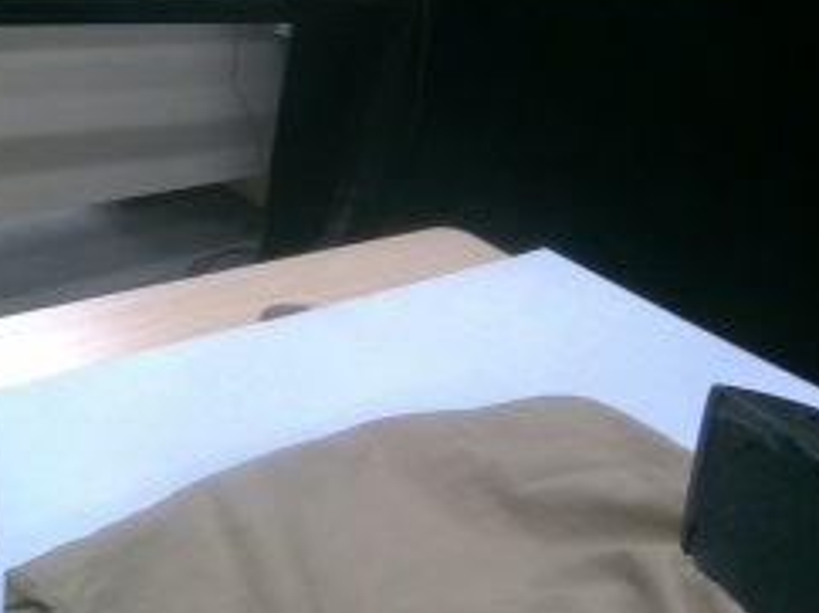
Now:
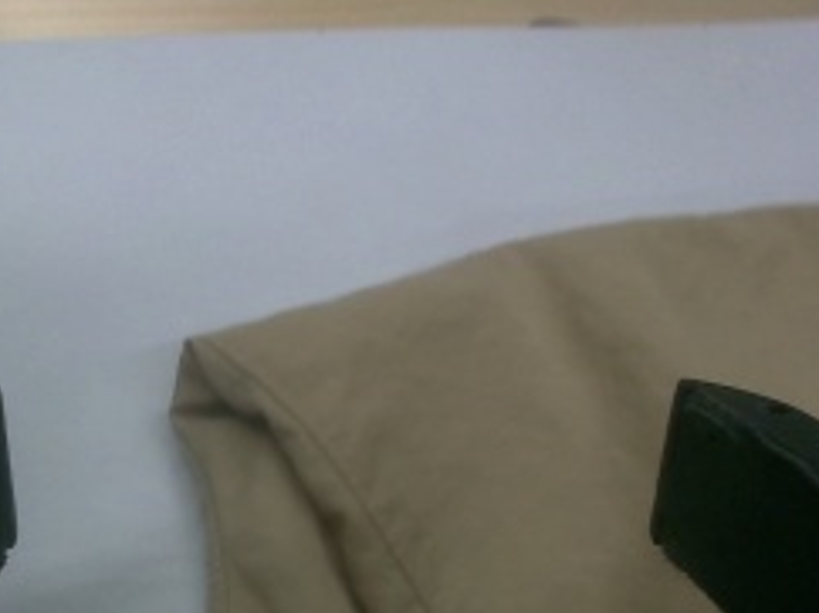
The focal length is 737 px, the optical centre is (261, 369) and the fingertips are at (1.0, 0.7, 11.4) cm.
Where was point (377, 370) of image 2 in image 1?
[109, 567]
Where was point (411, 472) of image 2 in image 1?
out of view
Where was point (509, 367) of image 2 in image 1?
[186, 551]
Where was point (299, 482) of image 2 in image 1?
out of view
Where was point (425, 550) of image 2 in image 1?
out of view
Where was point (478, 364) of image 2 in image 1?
[169, 553]
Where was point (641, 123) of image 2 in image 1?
[314, 377]
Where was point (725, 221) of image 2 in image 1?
[333, 439]
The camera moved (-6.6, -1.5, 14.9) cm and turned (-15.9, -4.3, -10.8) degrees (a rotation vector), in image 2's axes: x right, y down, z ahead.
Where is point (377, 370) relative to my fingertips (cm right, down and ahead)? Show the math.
Same point in image 1: (109, 567)
Lens distortion: small
Corrected for the turn = (109, 567) rotated by (15.9, 4.3, 10.8) degrees = (155, 333)
Disparity in x = 155 - 377 = -222 px
Pixels from centre = 155 - 261 = -106 px
Depth = (focal length * move right - pixels from centre * move ahead) / disparity = (737 * (-6.6) - (-106) * 14.9) / (-222) = (-4864.2 - (-1579.4)) / (-222) = -3284.8 / (-222) = 14.8 cm
Right of the camera = (x - centre x) * depth / focal length = (377 - 261) * 14.8 / 737 = 2.3 cm
Down from the camera = (y - centre y) * depth / focal length = (370 - 369) * 14.8 / 737 = 0.0 cm
Offset = (right, down, depth) - fingertips = (2.3, 0.0, 14.8) - (1.0, 0.7, 11.4) = (1.3, -0.7, 3.4) cm
Between the fingers? no
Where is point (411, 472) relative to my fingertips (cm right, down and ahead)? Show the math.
Same point in image 1: out of view, so can't triangulate
Depth by eye ~ 13.8 cm
Right of the camera = (x - centre x) * depth / focal length = (411 - 261) * 13.8 / 737 = 2.8 cm
Down from the camera = (y - centre y) * depth / focal length = (472 - 369) * 13.8 / 737 = 1.9 cm
Offset = (right, down, depth) - fingertips = (2.8, 1.9, 13.8) - (1.0, 0.7, 11.4) = (1.8, 1.2, 2.4) cm
Between the fingers? no
